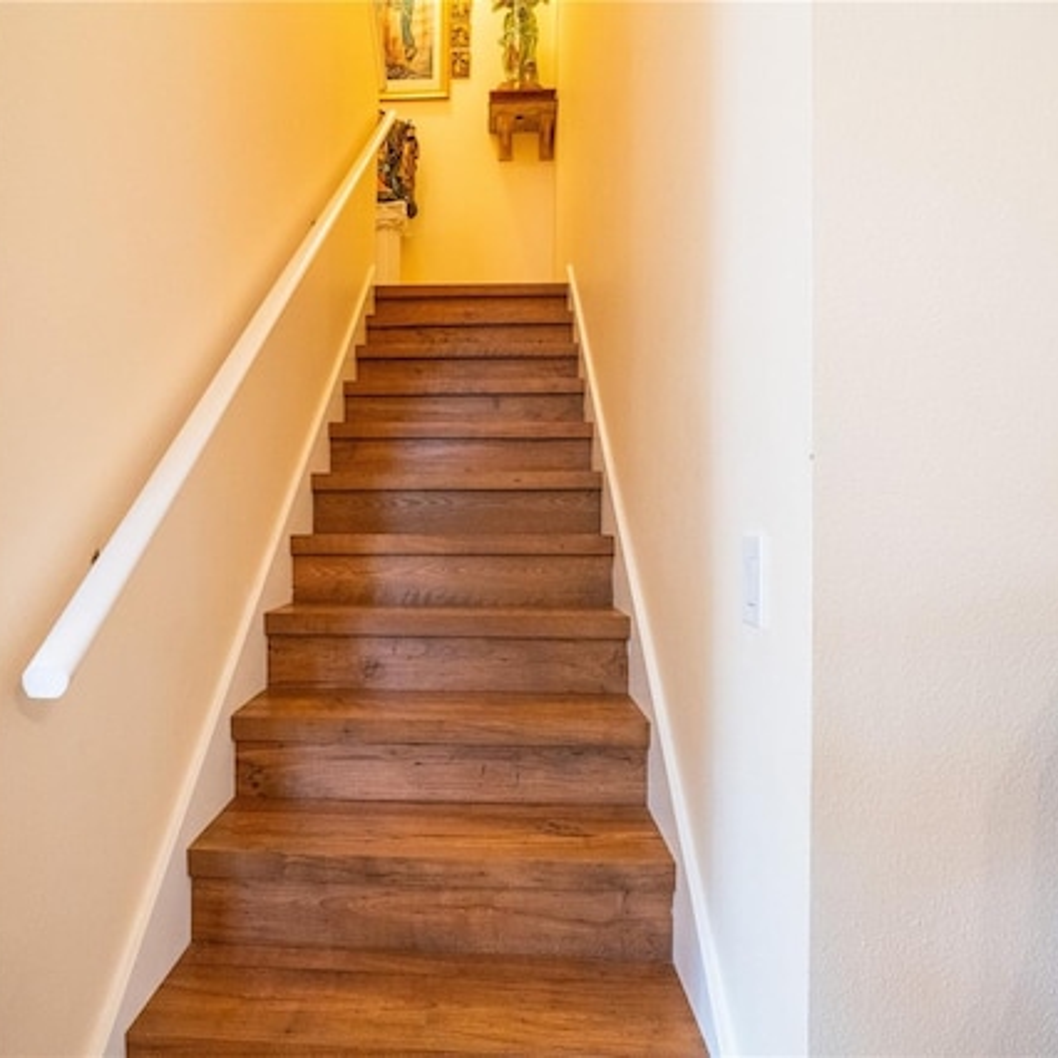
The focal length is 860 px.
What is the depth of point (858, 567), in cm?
108.5
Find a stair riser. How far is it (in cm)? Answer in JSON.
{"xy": [435, 917], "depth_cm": 162.2}
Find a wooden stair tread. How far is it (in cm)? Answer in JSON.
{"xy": [435, 843], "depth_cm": 166.5}
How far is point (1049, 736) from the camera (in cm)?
109.3
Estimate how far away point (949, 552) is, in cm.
108.9
